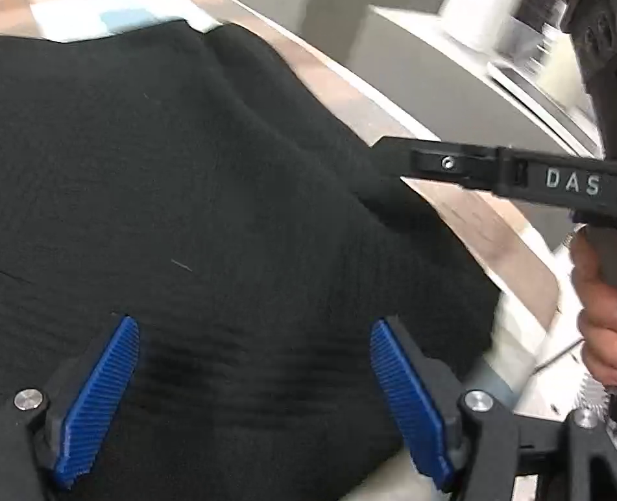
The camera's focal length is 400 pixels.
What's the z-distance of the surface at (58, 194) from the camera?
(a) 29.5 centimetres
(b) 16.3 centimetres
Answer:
(b) 16.3 centimetres
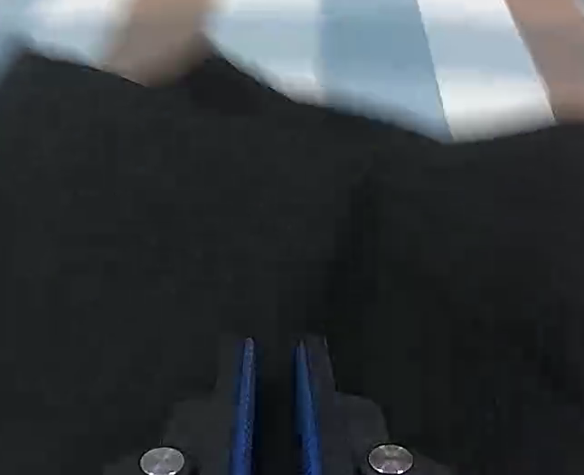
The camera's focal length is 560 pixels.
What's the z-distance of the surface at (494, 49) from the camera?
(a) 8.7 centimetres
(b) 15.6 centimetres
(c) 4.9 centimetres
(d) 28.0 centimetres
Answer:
(d) 28.0 centimetres
